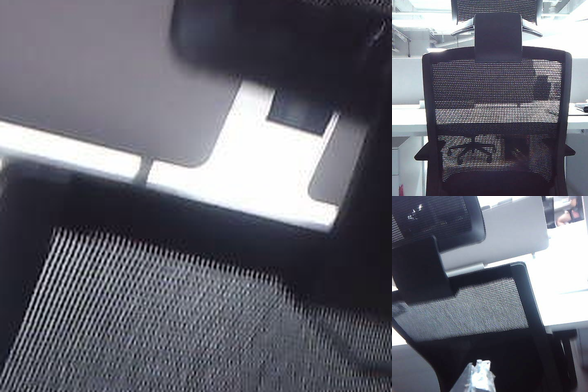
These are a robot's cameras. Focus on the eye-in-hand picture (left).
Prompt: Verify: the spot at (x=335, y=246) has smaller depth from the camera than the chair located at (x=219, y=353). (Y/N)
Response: Y.

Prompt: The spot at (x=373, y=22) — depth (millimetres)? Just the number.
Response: 445

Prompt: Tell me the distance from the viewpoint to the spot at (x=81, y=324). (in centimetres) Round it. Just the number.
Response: 43

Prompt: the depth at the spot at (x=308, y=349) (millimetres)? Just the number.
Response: 495

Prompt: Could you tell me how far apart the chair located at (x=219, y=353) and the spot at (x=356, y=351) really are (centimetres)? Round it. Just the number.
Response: 10

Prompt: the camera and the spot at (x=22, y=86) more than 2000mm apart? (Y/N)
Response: N.

